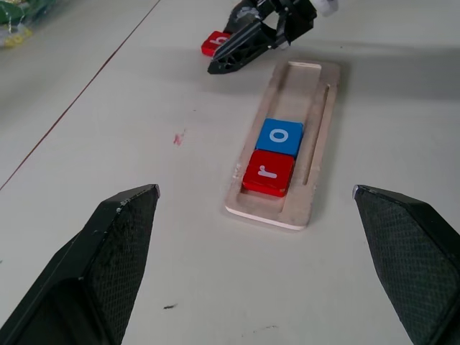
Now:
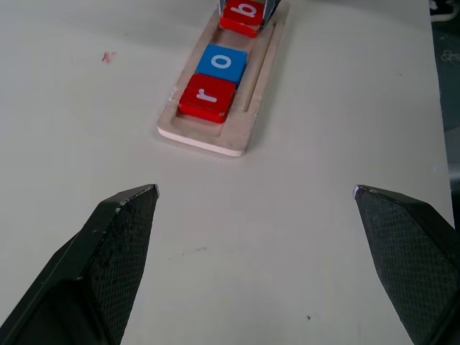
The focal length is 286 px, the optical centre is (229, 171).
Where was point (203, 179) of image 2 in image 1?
[268, 255]
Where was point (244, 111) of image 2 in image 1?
[304, 183]
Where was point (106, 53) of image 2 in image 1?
[177, 135]
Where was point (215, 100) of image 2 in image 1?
[275, 176]
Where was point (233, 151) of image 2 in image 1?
[295, 226]
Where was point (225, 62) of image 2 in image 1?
[282, 135]
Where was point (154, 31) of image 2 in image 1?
[217, 111]
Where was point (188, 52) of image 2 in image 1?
[248, 128]
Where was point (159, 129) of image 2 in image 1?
[226, 206]
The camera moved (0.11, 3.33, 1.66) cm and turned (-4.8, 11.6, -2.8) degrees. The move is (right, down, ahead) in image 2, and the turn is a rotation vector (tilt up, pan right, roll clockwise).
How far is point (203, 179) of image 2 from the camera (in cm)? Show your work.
In image 1: (268, 255)
Lens distortion: small
With the camera's turn undone = (268, 255) rotated by (4.8, -11.6, 2.8) degrees = (206, 229)
Shift in y = 229 - 179 = 50 px
Pixels from centre = 229 - 171 = 58 px
Depth = (focal length * move down - pixels from centre * move ahead) / shift = (286 * 3.33 - 58 * 1.66) / 50 = (952.38 - 96.28) / 50 = 856.1 / 50 = 17.1 cm
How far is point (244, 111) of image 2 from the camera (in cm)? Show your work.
In image 1: (304, 183)
Lens distortion: small
With the camera's turn undone = (304, 183) rotated by (4.8, -11.6, 2.8) degrees = (244, 161)
Shift in y = 161 - 111 = 50 px
Pixels from centre = 161 - 171 = -10 px
Depth = (focal length * move down - pixels from centre * move ahead) / shift = (286 * 3.33 - (-10) * 1.66) / 50 = (952.38 - (-16.6)) / 50 = 968.98 / 50 = 19.4 cm
